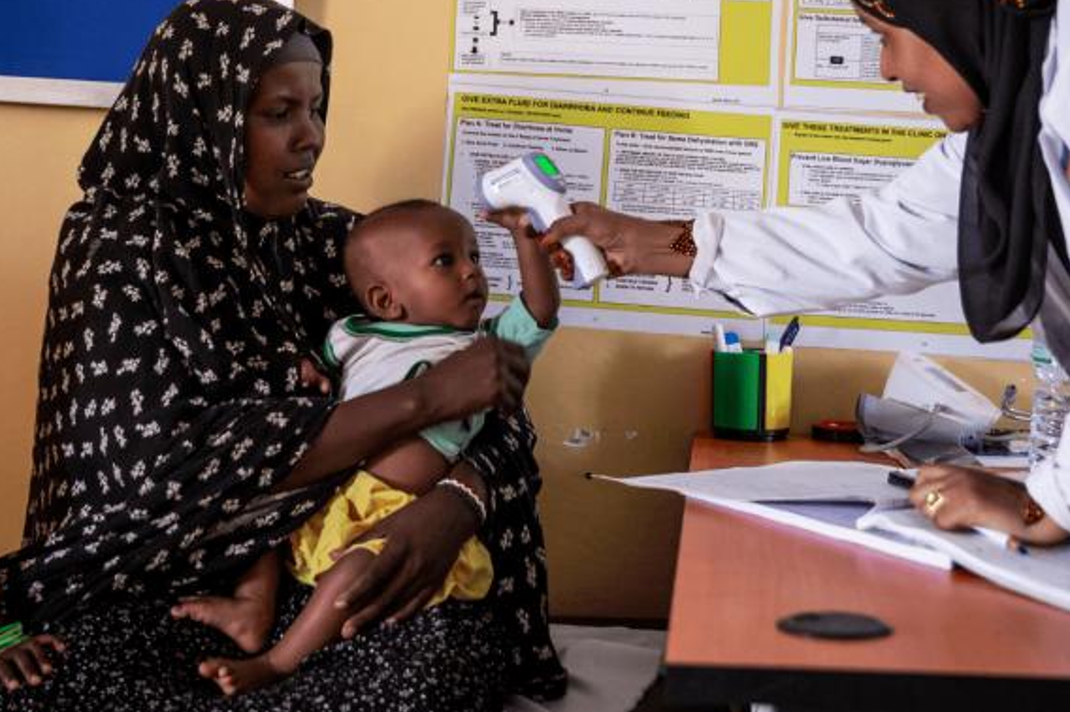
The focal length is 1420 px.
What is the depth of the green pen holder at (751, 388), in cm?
243.4
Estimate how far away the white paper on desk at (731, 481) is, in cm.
161.1
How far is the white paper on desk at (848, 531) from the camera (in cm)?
138.6
